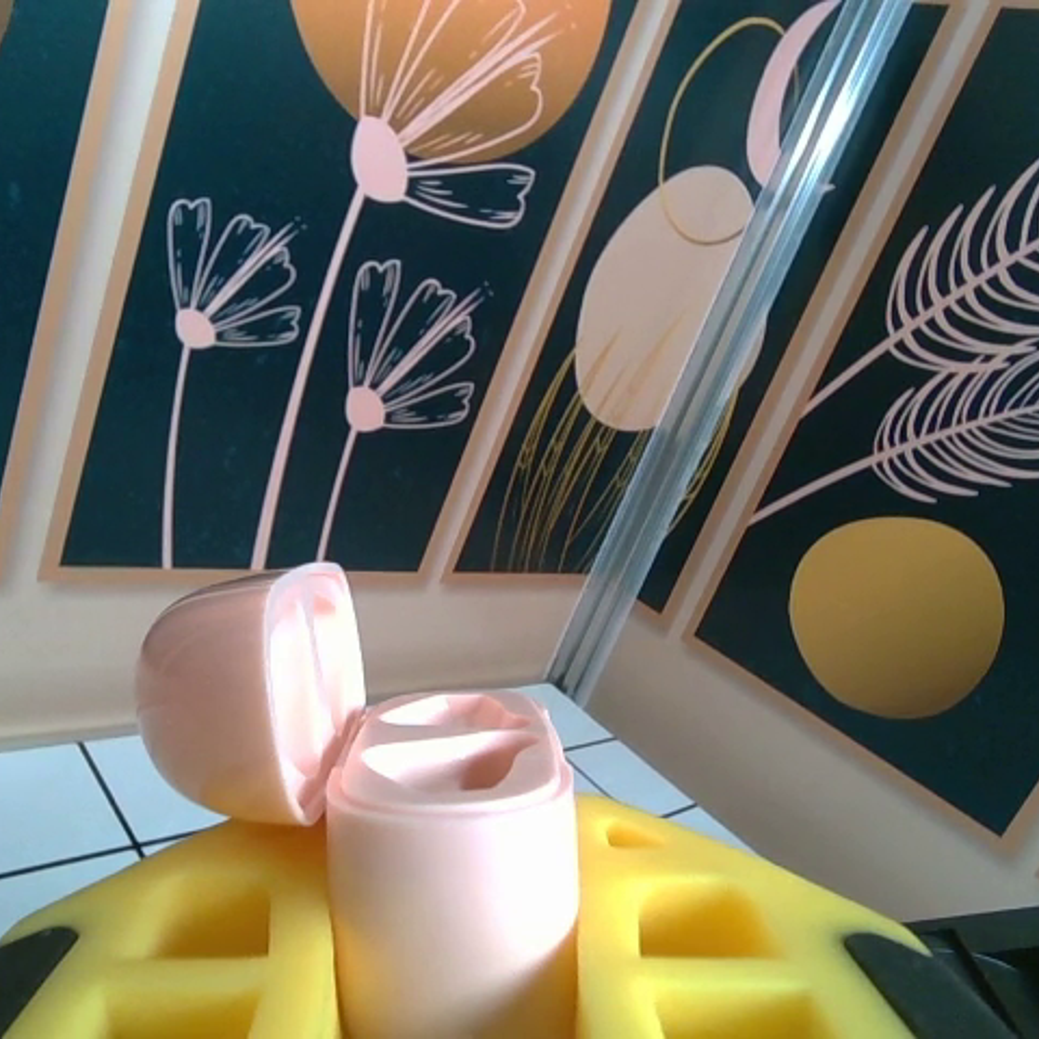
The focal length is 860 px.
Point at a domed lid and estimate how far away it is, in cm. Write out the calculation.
Position in the image: (247, 689)
Endpoints: (242, 579), (259, 821)
Span in pixels = √((259 - 242)² + (821 - 579)²) = 243 px
Real span ≈ 2.1 cm
Distance from the camera = focal length × real span / span in pixels = 860 × 2.1 / 243 = 7.4 cm
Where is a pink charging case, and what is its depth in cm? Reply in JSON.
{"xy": [453, 856], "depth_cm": 6.0}
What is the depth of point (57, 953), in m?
0.060
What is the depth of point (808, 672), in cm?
79.3
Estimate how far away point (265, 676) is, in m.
0.069
